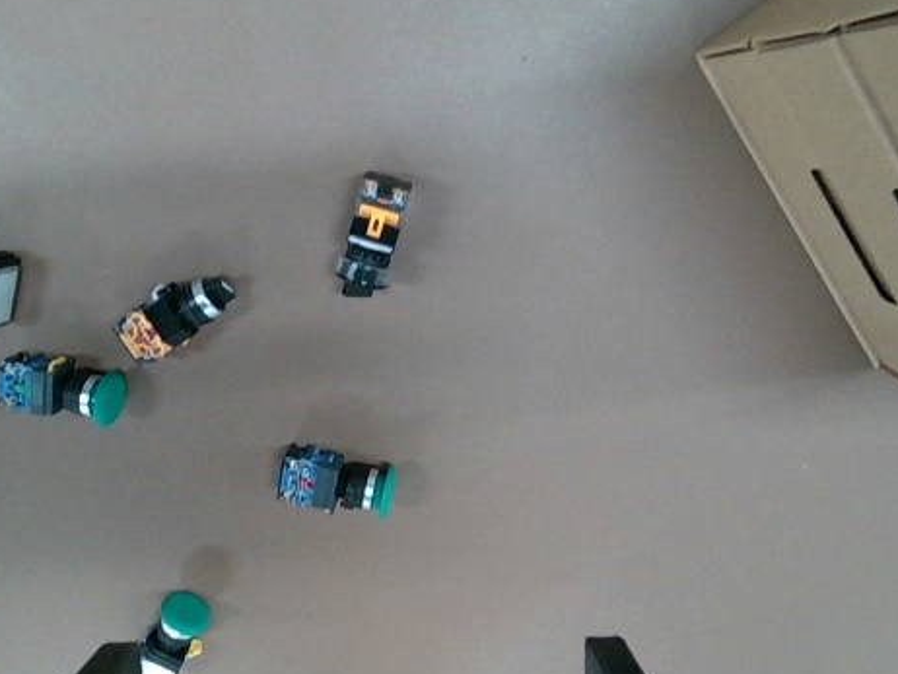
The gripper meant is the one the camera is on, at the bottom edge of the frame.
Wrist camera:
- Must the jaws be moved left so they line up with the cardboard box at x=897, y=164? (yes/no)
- No.
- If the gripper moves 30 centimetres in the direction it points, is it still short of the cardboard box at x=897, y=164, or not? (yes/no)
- No.
